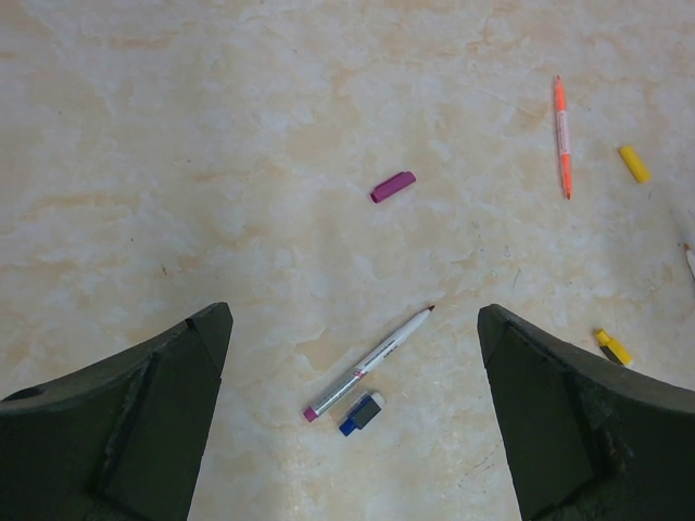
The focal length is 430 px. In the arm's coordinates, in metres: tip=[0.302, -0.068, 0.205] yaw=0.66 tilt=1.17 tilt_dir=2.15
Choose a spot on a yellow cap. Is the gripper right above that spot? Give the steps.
Yellow cap: at (641, 173)
Going straight down, the gripper lands at: (312, 355)
Gap right in the image: about 0.329 m
Gap up in the image: about 0.185 m
Image right, in the arm's axes = (cos(yaw), sin(yaw)) = (cos(0.66), sin(0.66)) = (0.790, 0.613)
Image up, in the arm's axes = (-sin(yaw), cos(yaw)) = (-0.613, 0.790)
Move = gap right * image right + gap up * image up = 0.329 * (0.790, 0.613) + 0.185 * (-0.613, 0.790) = (0.147, 0.348) m
New position = tip + move = (0.302, -0.068) + (0.147, 0.348) = (0.449, 0.280) m
Distance to move = sqrt(0.147^2 + 0.348^2) = 0.378 m
Lined up (within 0.02 m)? 0.378 >= 0.02, so no
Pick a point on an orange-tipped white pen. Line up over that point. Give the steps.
Orange-tipped white pen: at (560, 109)
Going straight down, the gripper lands at: (312, 355)
Gap right in the image: about 0.245 m
Gap up in the image: about 0.248 m
Image right, in the arm's axes = (cos(yaw), sin(yaw)) = (cos(0.66), sin(0.66)) = (0.790, 0.613)
Image up, in the arm's axes = (-sin(yaw), cos(yaw)) = (-0.613, 0.790)
Move = gap right * image right + gap up * image up = 0.245 * (0.790, 0.613) + 0.248 * (-0.613, 0.790) = (0.042, 0.346) m
New position = tip + move = (0.302, -0.068) + (0.042, 0.346) = (0.344, 0.278) m
Distance to move = sqrt(0.042^2 + 0.346^2) = 0.349 m
Already lined up (within 0.02 m)? 0.349 >= 0.02, so no
